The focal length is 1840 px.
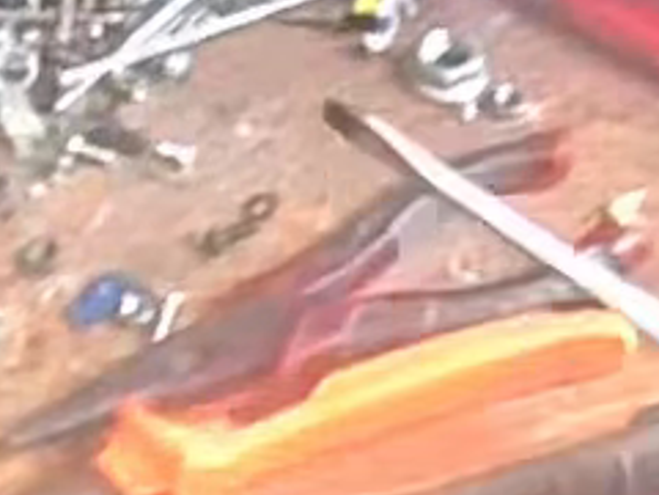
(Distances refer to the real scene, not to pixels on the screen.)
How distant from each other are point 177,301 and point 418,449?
2.99 inches

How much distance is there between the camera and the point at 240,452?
42.6 centimetres

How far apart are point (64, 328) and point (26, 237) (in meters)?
0.032

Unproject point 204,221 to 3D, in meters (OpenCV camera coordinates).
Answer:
(-0.033, -0.007, 0.487)

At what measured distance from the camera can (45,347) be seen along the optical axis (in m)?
0.465

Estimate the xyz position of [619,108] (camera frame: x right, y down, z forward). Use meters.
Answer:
(0.080, -0.038, 0.501)

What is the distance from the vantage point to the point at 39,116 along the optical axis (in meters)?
0.508

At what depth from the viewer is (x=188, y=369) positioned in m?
0.451

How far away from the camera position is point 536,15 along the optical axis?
52.5 cm

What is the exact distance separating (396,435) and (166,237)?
8.9cm

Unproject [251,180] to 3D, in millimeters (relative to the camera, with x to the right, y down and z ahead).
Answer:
(-21, -18, 494)

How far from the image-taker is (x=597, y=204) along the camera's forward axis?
0.480 m

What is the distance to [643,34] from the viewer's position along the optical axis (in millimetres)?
515

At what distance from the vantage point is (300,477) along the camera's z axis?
0.433 metres

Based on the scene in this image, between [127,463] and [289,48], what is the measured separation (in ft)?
0.486

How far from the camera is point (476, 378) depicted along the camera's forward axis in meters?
0.440

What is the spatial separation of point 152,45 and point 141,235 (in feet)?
0.214

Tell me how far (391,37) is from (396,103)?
22mm
